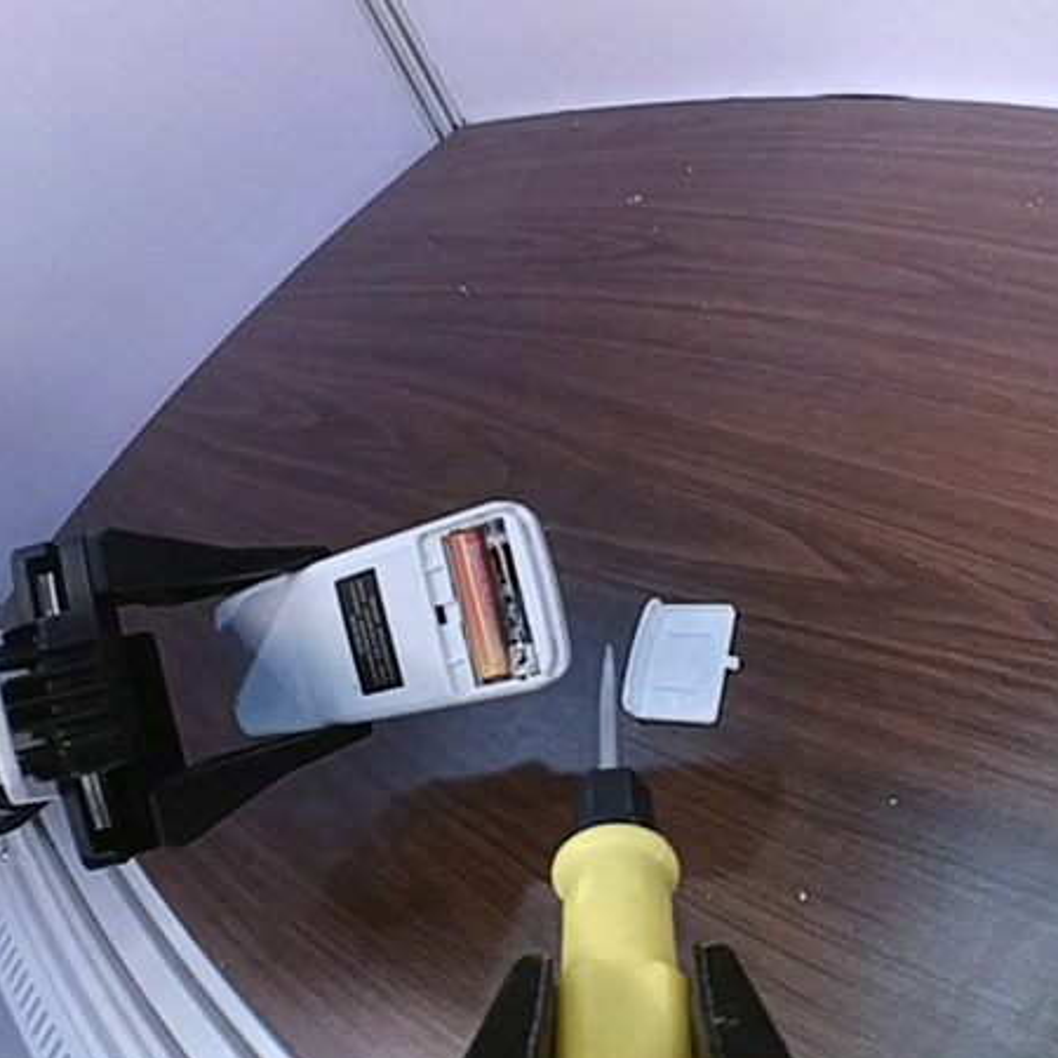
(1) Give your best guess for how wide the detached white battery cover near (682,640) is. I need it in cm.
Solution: Approx. 4.1 cm
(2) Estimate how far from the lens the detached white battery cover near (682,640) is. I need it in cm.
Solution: Approx. 30.2 cm
